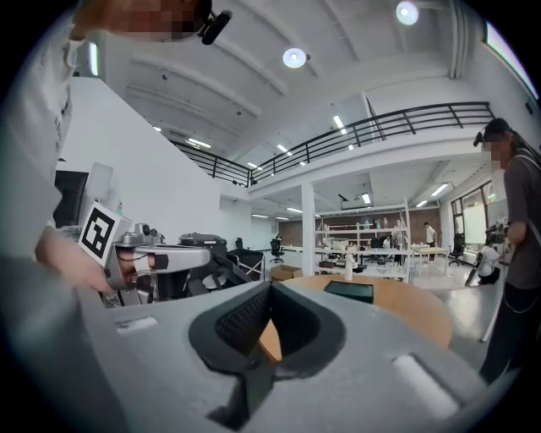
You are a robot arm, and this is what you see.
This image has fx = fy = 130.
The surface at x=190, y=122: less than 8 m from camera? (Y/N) Y
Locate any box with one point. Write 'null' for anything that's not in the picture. x=350, y=291
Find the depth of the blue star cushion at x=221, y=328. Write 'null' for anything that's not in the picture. null
